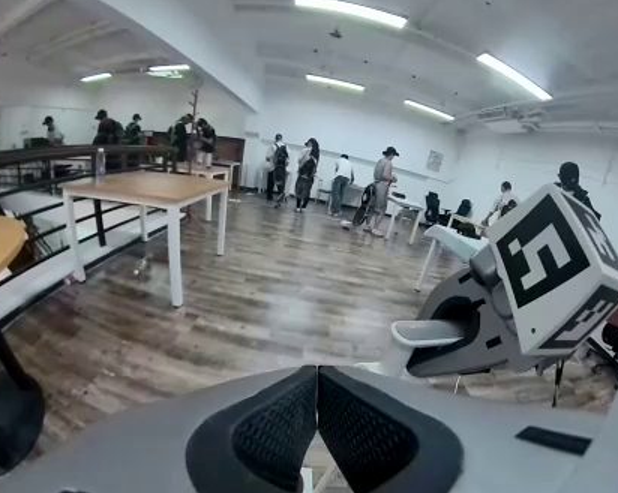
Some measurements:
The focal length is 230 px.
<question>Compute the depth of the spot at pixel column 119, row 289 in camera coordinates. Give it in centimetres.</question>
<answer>Looks like 137.9 cm.</answer>
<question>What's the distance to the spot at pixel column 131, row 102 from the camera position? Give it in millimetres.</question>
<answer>That's 4690 mm.</answer>
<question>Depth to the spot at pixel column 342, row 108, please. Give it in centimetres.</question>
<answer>It's about 517.4 cm away.</answer>
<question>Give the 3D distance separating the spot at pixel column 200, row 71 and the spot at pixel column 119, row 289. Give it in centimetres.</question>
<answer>Looks like 304.1 cm.</answer>
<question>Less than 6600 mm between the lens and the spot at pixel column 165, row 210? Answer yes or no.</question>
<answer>yes</answer>
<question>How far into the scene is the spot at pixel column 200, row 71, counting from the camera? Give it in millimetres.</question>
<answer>About 2587 mm from the camera.</answer>
